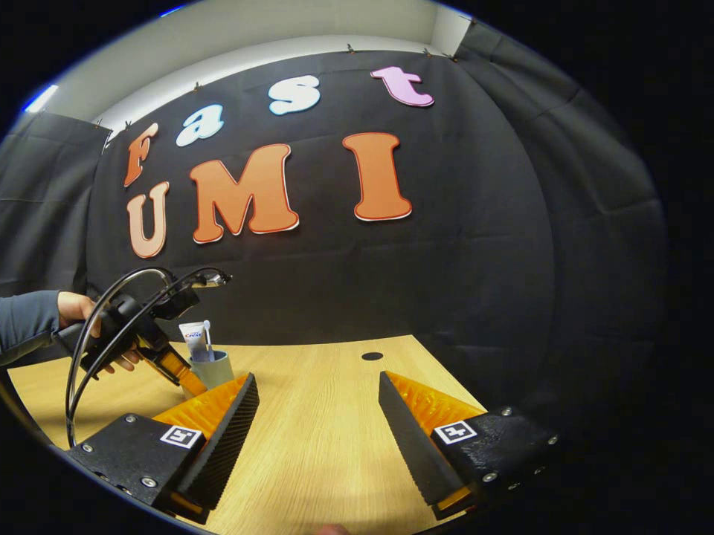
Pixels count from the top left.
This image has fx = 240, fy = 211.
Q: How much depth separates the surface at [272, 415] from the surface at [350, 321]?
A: 14.7 inches
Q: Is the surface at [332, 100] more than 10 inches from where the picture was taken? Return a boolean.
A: true
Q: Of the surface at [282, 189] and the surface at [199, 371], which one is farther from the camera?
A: the surface at [282, 189]
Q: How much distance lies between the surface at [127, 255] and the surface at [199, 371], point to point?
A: 32.0 inches
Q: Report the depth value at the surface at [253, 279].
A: 25.4 inches
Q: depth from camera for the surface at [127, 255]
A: 25.4 inches
